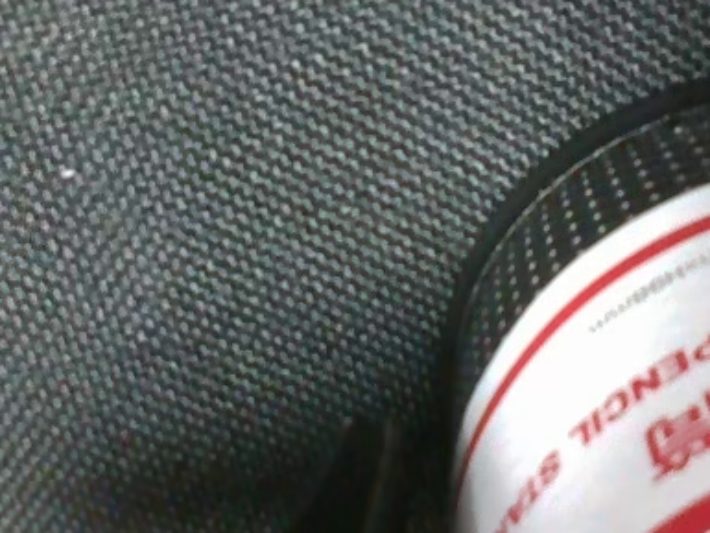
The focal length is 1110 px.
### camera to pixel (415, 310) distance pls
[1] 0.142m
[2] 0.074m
[1]

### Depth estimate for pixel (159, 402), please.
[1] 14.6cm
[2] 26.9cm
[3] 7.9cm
[1]

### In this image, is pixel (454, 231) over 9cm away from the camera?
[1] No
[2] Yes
[2]

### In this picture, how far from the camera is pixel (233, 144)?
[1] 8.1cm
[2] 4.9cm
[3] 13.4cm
[3]

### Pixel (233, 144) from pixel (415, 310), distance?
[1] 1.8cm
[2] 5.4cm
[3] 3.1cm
[3]

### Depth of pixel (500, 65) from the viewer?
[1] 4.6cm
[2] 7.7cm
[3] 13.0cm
[3]

